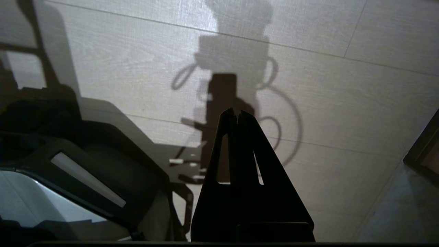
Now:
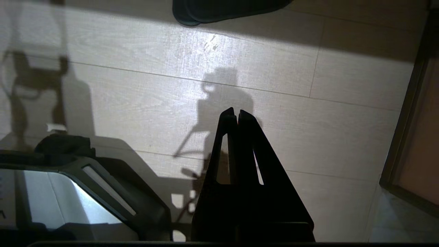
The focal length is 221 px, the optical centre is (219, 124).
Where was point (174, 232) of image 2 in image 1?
[174, 195]
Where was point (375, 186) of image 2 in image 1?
[398, 163]
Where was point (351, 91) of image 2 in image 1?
[401, 51]
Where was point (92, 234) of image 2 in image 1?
[72, 231]
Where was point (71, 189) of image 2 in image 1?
[36, 189]
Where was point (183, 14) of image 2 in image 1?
out of view
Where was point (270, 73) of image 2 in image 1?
[297, 22]
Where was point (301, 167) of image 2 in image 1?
[318, 140]
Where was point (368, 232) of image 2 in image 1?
[376, 204]
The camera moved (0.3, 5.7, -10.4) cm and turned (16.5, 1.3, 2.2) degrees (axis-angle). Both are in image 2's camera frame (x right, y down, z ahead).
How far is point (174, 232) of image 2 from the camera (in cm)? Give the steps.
Same point in image 1: (174, 195)
Lens distortion: small
Without the rotation = (174, 195) rotated by (-16.5, -1.3, -2.2) degrees = (166, 278)
Shift in y = 278 - 232 = 46 px
Pixels from centre = 278 - 124 = 154 px
Depth = (focal length * move down - pixels from centre * move ahead) / shift = (221 * 5.7 - 154 * (-10.4)) / 46 = (1259.7 - (-1601.6)) / 46 = 2861.3 / 46 = 62.2 cm
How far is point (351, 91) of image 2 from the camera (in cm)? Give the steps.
Same point in image 1: (401, 51)
Lens distortion: small
Without the rotation = (401, 51) rotated by (-16.5, -1.3, -2.2) degrees = (382, 112)
Shift in x = 382 - 351 = 31 px
Pixels from centre = 382 - 219 = 163 px
Depth = (focal length * move right - pixels from centre * move ahead) / shift = (221 * 0.3 - 163 * (-10.4)) / 31 = (66.3 - (-1695.2)) / 31 = 1761.5 / 31 = 56.8 cm
